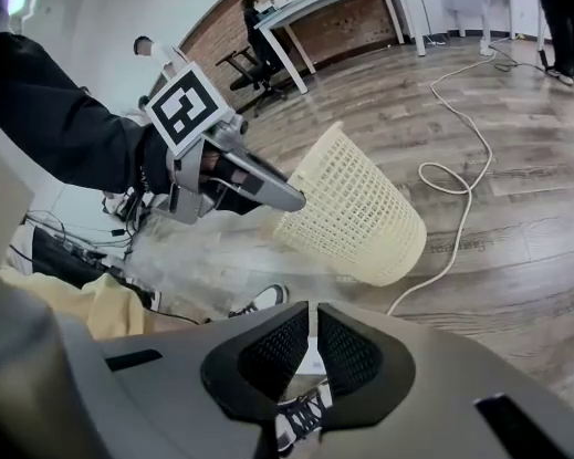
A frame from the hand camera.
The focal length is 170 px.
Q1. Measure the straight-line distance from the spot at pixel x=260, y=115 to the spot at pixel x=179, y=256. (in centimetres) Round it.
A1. 159 centimetres

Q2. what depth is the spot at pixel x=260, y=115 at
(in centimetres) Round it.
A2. 162 centimetres

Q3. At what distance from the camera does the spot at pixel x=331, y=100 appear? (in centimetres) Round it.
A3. 94 centimetres

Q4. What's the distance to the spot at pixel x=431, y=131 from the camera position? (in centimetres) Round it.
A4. 42 centimetres

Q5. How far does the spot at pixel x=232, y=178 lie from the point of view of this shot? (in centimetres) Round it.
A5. 17 centimetres

